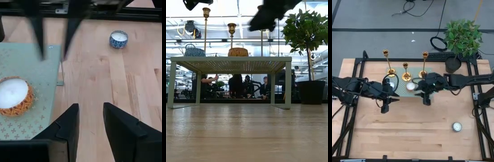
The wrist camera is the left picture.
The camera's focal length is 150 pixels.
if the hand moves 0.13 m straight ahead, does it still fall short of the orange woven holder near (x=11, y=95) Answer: No.
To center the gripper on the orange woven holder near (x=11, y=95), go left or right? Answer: Easy: left.
